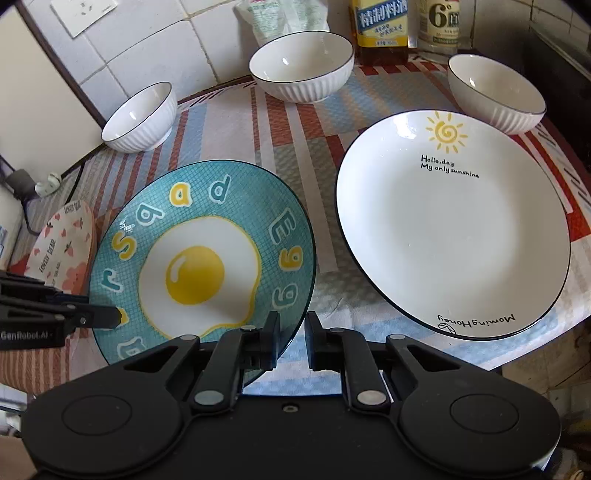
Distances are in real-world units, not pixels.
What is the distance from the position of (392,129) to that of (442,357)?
7.88 inches

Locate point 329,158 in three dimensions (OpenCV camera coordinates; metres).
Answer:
(0.037, -0.092, 0.244)

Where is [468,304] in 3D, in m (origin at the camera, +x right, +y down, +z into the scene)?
(0.124, 0.033, 0.162)

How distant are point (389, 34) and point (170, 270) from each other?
37.7cm

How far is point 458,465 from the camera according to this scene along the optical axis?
1.26 inches

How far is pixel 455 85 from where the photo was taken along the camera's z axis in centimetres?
19.6

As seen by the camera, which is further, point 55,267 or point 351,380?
point 55,267

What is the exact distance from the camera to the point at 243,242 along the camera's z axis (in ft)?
0.717

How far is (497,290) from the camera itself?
0.521 ft

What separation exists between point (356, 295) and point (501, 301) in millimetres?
108

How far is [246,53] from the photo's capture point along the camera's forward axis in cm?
32.5

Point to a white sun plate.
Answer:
[452,229]

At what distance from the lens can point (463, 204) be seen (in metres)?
0.191

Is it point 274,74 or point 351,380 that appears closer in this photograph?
point 351,380

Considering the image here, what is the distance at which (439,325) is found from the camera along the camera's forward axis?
13.9 cm

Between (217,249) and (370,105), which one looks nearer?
(217,249)

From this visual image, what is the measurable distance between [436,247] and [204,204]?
0.641 ft

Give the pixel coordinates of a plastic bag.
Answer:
(284, 16)

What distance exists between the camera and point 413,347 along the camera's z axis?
0.083 metres
